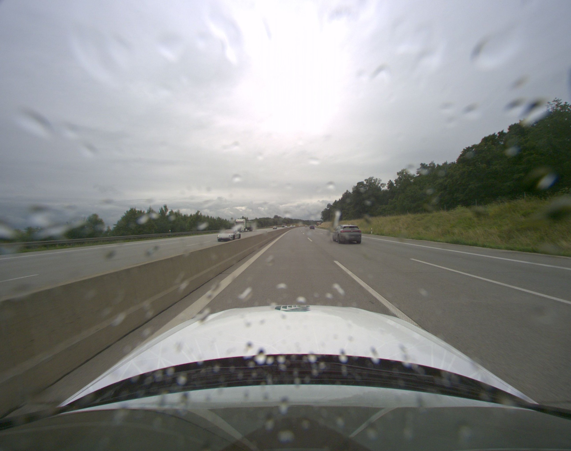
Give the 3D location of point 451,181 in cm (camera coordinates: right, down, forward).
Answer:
(2651, -695, 3499)

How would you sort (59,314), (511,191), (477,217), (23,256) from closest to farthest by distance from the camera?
(59,314) → (23,256) → (477,217) → (511,191)

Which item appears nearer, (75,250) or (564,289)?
(564,289)

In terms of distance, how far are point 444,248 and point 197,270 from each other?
46.0 ft

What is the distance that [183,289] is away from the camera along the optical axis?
471 centimetres

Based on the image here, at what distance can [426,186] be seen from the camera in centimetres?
4958

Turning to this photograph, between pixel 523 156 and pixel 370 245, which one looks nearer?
pixel 370 245

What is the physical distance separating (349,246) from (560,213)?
47.8ft

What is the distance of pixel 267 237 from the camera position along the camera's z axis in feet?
67.3

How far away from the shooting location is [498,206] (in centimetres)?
2071

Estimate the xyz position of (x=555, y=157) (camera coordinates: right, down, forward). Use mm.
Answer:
(38873, -9669, 31166)

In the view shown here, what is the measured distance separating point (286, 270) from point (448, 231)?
23.5m

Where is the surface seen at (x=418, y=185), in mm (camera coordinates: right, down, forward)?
(30439, -9064, 50324)

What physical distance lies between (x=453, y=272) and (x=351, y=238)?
915 cm

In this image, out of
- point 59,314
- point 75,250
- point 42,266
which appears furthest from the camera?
point 75,250

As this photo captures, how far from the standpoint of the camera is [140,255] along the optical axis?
13.6 m

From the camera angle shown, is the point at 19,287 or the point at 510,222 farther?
the point at 510,222

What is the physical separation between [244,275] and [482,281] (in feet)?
21.2

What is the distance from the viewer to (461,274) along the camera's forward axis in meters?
6.40

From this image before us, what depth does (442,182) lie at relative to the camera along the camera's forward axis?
120 feet

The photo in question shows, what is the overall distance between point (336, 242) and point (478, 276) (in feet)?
43.2

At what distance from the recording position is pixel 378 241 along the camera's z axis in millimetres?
19764

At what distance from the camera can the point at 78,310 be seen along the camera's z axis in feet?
8.18
